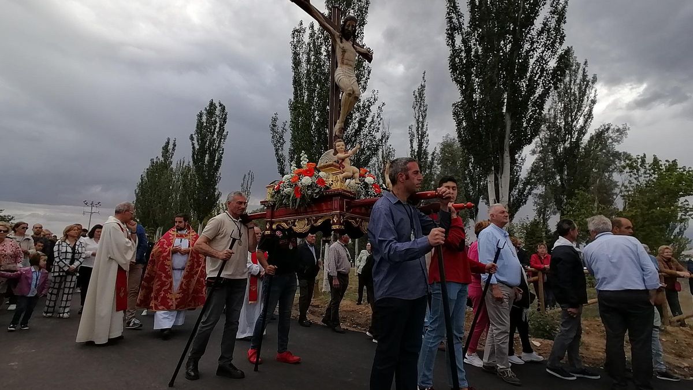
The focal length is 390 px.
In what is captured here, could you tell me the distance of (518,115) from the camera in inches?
488

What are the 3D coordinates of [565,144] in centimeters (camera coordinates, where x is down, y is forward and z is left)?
(-273, 2083, -1174)

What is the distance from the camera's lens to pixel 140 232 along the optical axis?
7117 mm

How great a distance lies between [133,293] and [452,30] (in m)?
12.3

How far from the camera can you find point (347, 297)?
468 inches

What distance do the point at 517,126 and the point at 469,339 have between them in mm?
10213

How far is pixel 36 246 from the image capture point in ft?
26.4

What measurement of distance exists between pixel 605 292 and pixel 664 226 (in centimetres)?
1759

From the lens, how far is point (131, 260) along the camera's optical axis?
18.5 feet

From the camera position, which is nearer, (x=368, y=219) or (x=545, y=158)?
(x=368, y=219)

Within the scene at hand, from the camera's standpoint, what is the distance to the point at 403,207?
2734mm

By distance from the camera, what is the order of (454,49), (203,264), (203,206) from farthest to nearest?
1. (203,206)
2. (454,49)
3. (203,264)

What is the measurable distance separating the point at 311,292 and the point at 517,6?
11.0m

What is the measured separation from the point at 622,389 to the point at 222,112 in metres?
21.7

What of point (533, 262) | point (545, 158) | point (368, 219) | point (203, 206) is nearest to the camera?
point (368, 219)

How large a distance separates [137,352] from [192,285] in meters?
1.68

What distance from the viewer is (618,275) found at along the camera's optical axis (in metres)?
4.02

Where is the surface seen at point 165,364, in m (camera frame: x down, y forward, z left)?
(1.88, 4.29, 2.00)

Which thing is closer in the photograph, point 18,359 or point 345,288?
point 18,359

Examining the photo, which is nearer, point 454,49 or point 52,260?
point 52,260

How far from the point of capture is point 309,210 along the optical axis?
12.8ft

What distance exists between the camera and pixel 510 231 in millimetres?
18891

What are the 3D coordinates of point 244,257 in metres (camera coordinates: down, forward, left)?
(0.67, 4.19, 1.10)
